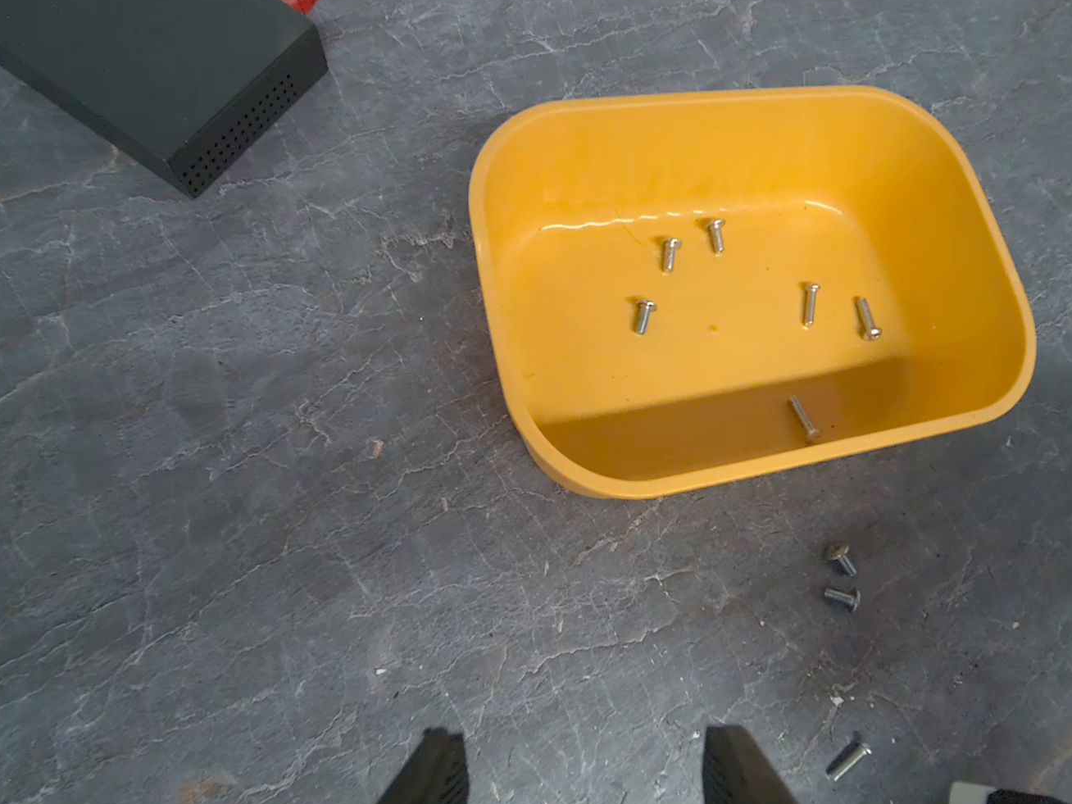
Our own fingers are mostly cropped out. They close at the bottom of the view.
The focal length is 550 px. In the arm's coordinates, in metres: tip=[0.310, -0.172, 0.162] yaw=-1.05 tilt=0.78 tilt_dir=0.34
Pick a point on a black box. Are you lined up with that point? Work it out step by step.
Black box: pixel (178, 62)
Going straight down, the gripper lands at: (516, 686)
Gap right in the image: about -0.164 m
Gap up in the image: about 0.257 m
Image right, in the arm's axes = (cos(yaw), sin(yaw)) = (cos(-1.05), sin(-1.05)) = (0.498, -0.867)
Image up, in the arm's axes = (-sin(yaw), cos(yaw)) = (0.867, 0.498)
Move = gap right * image right + gap up * image up = -0.164 * (0.498, -0.867) + 0.257 * (0.867, 0.498) = (0.141, 0.270) m
New position = tip + move = (0.310, -0.172) + (0.141, 0.270) = (0.451, 0.098) m
Distance to move = sqrt(0.141^2 + 0.270^2) = 0.305 m
Lined up (within 0.02 m)? 0.305 >= 0.02, so no
